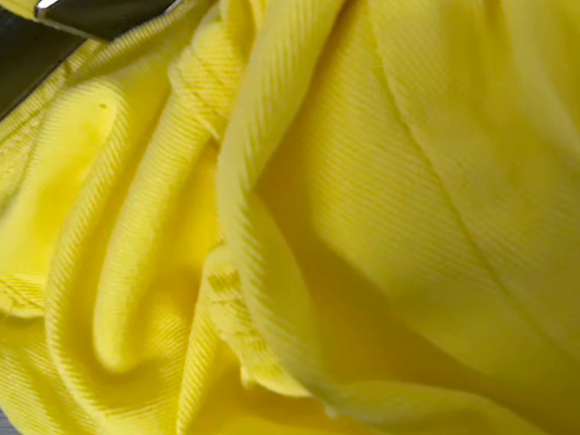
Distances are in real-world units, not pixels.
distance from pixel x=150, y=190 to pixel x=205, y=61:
3 cm
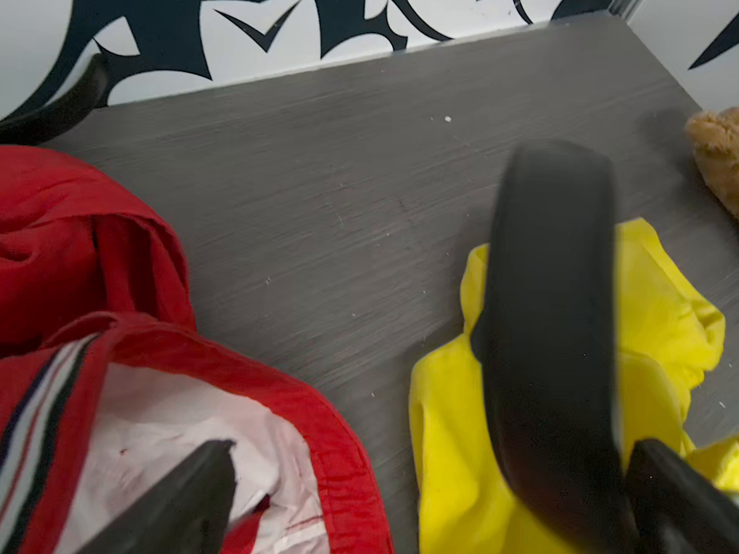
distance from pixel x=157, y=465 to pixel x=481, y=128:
42 cm
